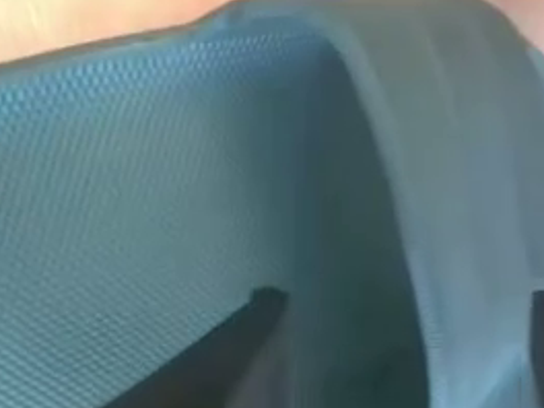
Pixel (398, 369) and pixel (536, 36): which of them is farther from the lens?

pixel (536, 36)

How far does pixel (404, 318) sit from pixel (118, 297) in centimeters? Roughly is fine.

7 cm

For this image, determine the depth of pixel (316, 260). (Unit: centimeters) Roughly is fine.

17 cm

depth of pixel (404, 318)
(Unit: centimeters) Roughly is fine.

18 cm

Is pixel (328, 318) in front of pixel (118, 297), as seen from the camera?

no

